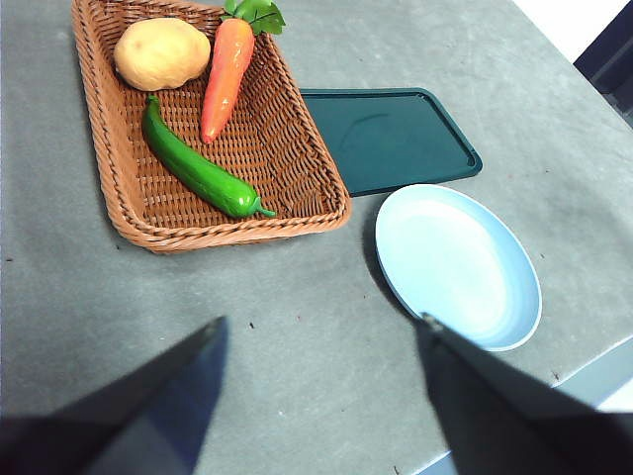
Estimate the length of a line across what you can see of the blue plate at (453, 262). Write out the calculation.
Actual size ~ 19.3 cm
Edges: (376, 225), (541, 303)
Apparent size = sqrt((541 - 376)**2 + (303 - 225)**2) = 183 px
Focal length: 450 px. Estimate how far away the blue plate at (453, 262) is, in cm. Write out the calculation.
Distance = focal length * actual size / apparent size = 450 * 19.3 / 183 = 47.5 cm
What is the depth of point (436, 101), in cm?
64.4
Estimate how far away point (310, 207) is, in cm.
40.9
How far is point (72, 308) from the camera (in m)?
0.315
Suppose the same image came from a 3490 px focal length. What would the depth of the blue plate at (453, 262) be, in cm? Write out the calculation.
Distance = focal length * actual size / apparent size = 3490 * 19.3 / 183 = 368.1 cm
